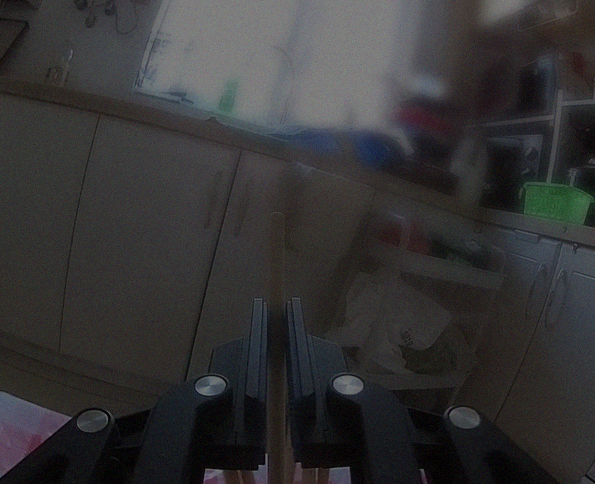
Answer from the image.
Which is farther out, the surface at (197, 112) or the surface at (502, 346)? The surface at (197, 112).
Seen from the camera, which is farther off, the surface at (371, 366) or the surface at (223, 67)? The surface at (223, 67).
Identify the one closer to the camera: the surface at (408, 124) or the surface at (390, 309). The surface at (390, 309).
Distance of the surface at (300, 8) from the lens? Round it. Approximately 1.5 m.
